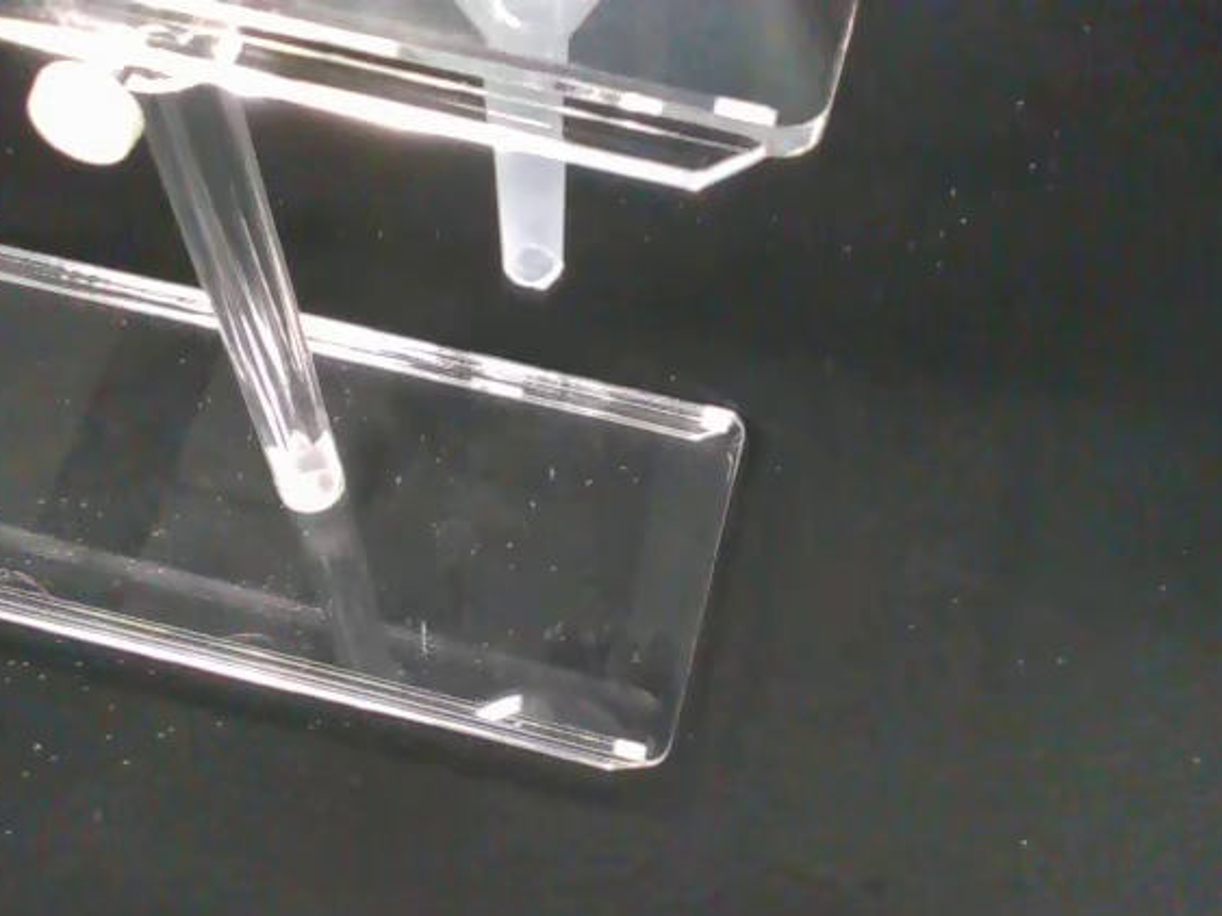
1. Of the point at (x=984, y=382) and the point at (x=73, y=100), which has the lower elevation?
The point at (x=984, y=382)
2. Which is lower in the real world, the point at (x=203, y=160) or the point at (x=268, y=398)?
The point at (x=268, y=398)
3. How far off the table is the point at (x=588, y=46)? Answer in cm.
Approximately 18.5 centimetres
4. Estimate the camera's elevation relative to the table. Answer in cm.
Approximately 28.8 centimetres
